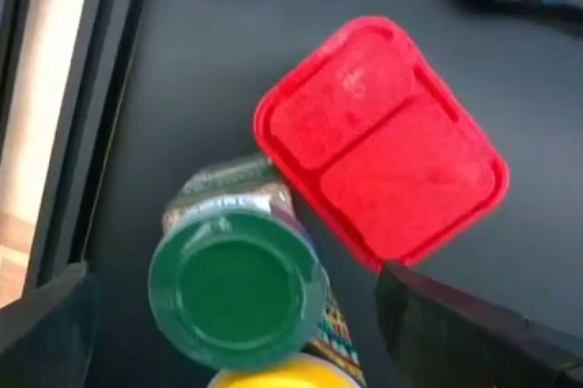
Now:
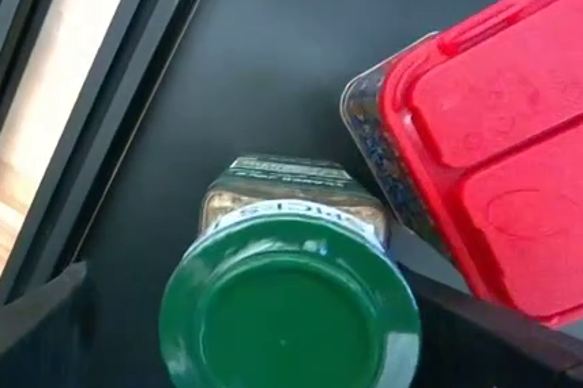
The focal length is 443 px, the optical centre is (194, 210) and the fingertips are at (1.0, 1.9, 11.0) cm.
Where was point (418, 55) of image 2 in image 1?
[269, 98]
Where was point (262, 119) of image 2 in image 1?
[202, 140]
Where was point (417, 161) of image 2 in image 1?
[287, 168]
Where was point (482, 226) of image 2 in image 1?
[340, 206]
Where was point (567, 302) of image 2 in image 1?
[410, 246]
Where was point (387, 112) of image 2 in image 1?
[258, 138]
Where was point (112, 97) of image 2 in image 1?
[80, 138]
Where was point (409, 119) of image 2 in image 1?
[274, 141]
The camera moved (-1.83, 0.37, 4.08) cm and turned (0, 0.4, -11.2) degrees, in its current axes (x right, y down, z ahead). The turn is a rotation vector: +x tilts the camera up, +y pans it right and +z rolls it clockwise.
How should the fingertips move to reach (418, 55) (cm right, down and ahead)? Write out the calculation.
In image 1: (269, 98)
Lens distortion: small
With the camera's turn undone = (269, 98) rotated by (0, -0.4, 11.2) degrees = (286, 115)
Shift in x = 286 - 418 = -132 px
Pixels from centre = 286 - 194 = 92 px
Depth = (focal length * move right - pixels from centre * move ahead) / shift = (443 * (-1.83) - 92 * 4.08) / (-132) = (-810.69 - 375.36) / (-132) = -1186.05 / (-132) = 9.0 cm
Right of the camera = (x - centre x) * depth / focal length = (418 - 194) * 9.0 / 443 = 4.6 cm
Down from the camera = (y - centre y) * depth / focal length = (55 - 210) * 9.0 / 443 = -3.1 cm
From the fingertips = (right, down, depth) - fingertips = (4.6, -3.1, 9.0) - (1.0, 1.9, 11.0) = (3.6, -5.0, -2.0) cm
Between the fingers? no
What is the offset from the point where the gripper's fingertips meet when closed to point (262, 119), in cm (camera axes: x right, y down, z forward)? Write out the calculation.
In image 1: (202, 140)
Lens distortion: small
With the camera's turn undone = (202, 140) rotated by (0, -0.4, 11.2) degrees = (212, 143)
Shift in x = 212 - 262 = -50 px
Pixels from centre = 212 - 194 = 18 px
Depth = (focal length * move right - pixels from centre * move ahead) / shift = (443 * (-1.83) - 18 * 4.08) / (-50) = (-810.69 - 73.44) / (-50) = -884.13 / (-50) = 17.7 cm
Right of the camera = (x - centre x) * depth / focal length = (262 - 194) * 17.7 / 443 = 2.7 cm
Down from the camera = (y - centre y) * depth / focal length = (119 - 210) * 17.7 / 443 = -3.6 cm
From the fingertips = (right, down, depth) - fingertips = (2.7, -3.6, 17.7) - (1.0, 1.9, 11.0) = (1.7, -5.5, 6.7) cm
Between the fingers? no
